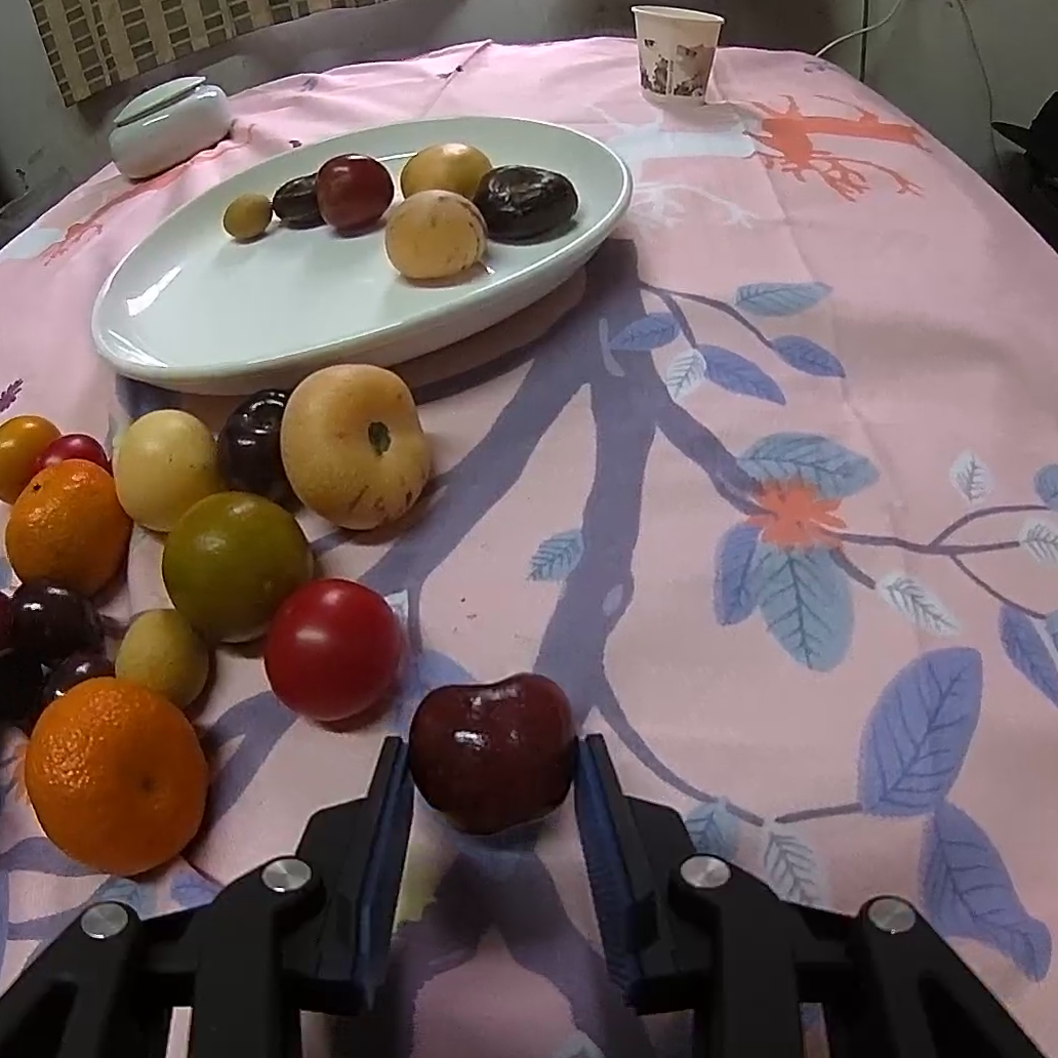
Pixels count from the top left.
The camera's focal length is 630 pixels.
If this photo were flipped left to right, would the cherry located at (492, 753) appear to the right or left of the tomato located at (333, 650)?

left

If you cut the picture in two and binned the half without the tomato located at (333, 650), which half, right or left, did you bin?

right

